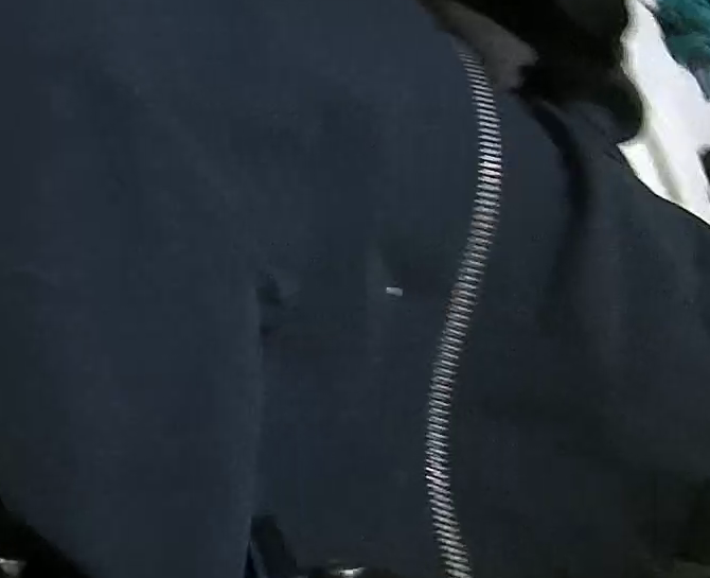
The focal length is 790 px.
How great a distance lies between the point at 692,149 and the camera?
78.3cm

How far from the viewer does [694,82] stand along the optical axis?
3.036 feet

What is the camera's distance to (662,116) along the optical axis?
0.727 metres

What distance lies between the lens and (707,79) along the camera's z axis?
0.935 m
